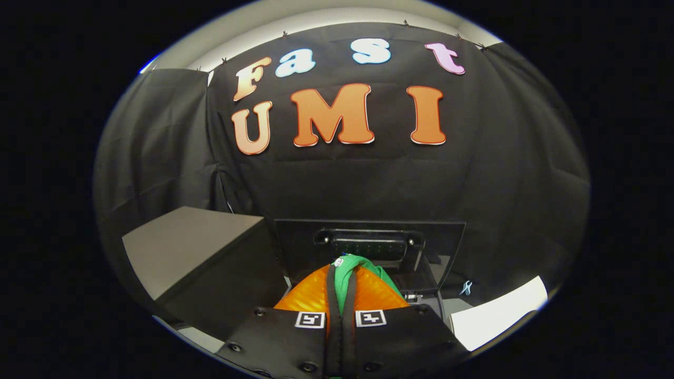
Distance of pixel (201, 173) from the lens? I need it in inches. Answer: 36.1
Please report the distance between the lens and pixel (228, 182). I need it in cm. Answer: 108.5
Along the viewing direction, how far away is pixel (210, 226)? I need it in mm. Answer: 344
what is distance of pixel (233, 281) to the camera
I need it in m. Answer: 0.265
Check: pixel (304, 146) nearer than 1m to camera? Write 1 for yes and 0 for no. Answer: 1
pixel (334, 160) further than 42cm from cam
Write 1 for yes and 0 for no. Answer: 1
